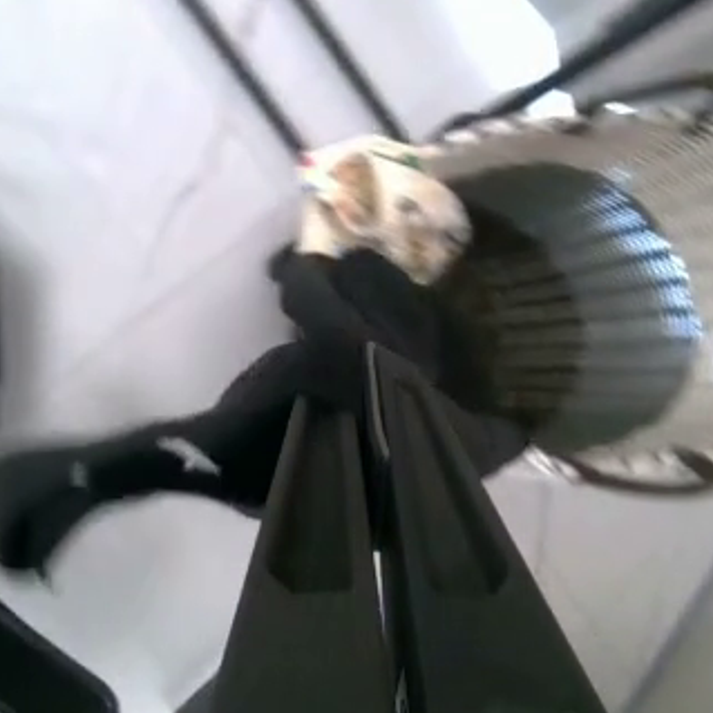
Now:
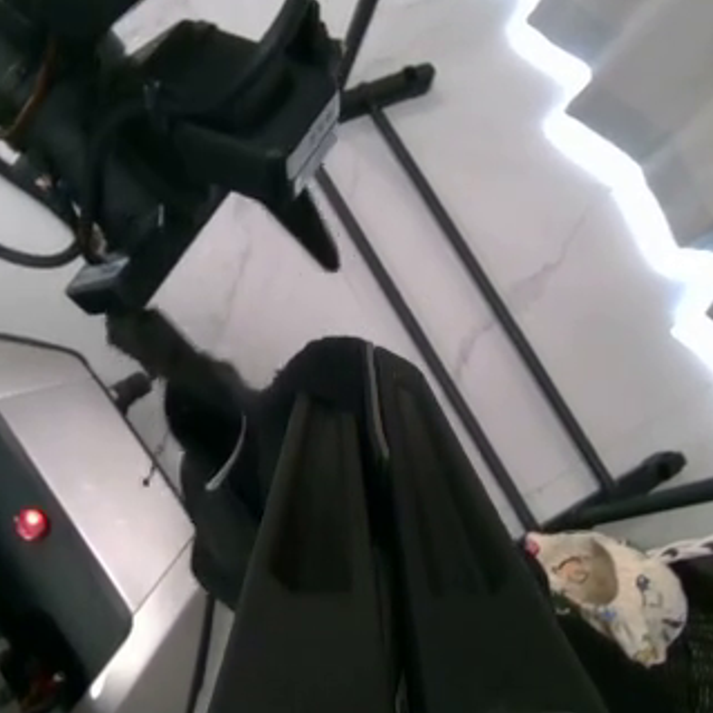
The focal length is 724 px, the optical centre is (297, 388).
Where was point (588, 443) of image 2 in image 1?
[384, 106]
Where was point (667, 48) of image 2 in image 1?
out of view
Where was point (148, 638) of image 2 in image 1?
out of view
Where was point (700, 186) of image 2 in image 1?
out of view
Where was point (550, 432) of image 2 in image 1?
[349, 103]
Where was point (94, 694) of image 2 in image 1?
out of view
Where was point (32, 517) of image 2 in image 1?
out of view
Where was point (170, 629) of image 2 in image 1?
out of view
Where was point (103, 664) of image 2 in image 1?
out of view
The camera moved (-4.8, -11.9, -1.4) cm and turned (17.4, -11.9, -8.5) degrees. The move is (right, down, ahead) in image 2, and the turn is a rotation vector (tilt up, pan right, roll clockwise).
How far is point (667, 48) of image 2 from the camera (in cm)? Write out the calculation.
Same point in image 1: out of view, so can't triangulate
Estimated depth ≈ 105.1 cm
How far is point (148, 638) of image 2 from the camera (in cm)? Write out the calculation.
Same point in image 1: out of view, so can't triangulate
Estimated depth ≈ 62.1 cm
